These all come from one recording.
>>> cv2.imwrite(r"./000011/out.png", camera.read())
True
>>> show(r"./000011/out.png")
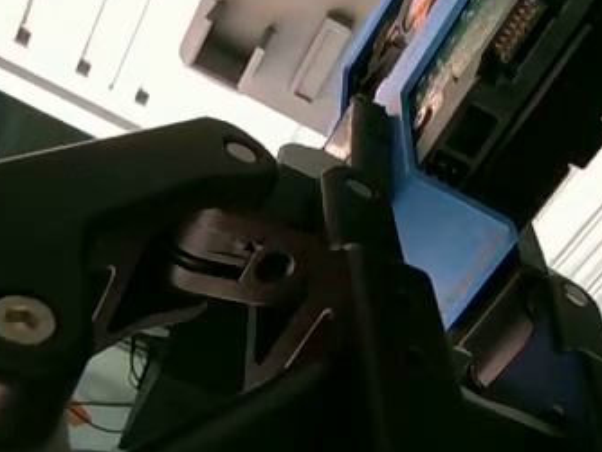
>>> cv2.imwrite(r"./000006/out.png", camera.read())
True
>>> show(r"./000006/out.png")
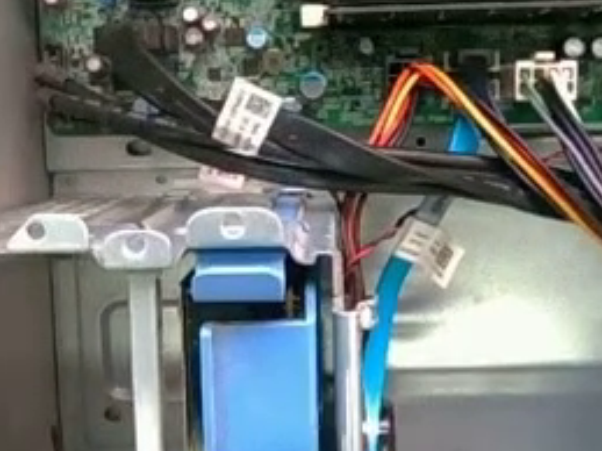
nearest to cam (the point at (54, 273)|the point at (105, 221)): The point at (105, 221)
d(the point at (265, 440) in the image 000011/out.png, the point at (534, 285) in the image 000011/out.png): 7.2 cm
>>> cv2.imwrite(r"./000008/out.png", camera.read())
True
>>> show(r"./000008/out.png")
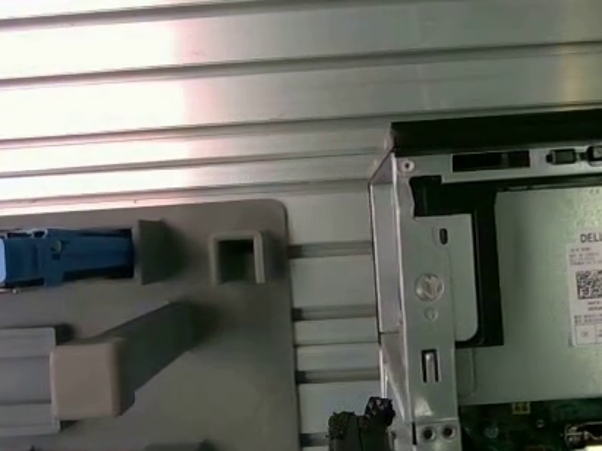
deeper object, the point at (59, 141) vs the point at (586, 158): The point at (59, 141)
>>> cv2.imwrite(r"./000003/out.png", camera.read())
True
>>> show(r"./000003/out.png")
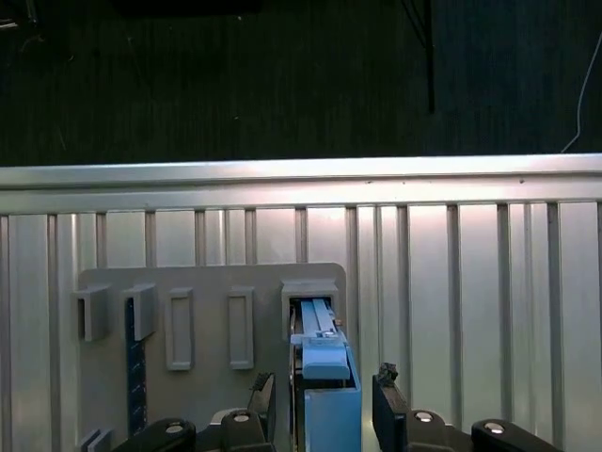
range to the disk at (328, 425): 13.4 cm
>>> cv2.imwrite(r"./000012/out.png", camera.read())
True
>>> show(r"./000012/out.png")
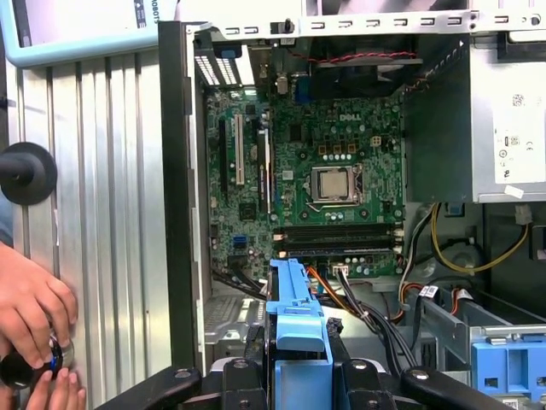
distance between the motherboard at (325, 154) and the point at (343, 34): 17.1 cm
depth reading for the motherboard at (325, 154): 42.3 cm
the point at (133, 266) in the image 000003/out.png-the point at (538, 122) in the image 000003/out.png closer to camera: The point at (133, 266) in the image 000003/out.png
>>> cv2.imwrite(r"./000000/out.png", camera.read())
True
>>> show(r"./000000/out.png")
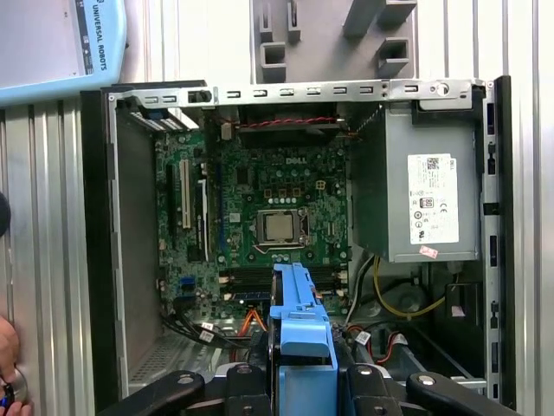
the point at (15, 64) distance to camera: 42.8 cm
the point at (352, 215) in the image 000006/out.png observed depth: 25.4 cm
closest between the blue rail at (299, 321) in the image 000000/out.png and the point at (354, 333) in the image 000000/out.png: The blue rail at (299, 321) in the image 000000/out.png
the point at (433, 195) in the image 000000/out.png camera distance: 29.7 cm
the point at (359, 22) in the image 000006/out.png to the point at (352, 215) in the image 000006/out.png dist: 6.8 cm
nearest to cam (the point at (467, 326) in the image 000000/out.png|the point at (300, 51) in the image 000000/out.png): The point at (467, 326) in the image 000000/out.png
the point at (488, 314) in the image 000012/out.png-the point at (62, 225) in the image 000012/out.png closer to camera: The point at (488, 314) in the image 000012/out.png
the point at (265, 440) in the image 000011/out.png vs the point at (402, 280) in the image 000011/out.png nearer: The point at (265, 440) in the image 000011/out.png
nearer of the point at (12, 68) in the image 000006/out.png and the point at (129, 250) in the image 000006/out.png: The point at (129, 250) in the image 000006/out.png
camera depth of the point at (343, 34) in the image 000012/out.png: 26.7 cm
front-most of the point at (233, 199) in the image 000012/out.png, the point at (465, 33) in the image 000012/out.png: The point at (465, 33) in the image 000012/out.png
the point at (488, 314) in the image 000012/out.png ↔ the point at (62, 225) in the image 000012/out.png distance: 51.6 cm
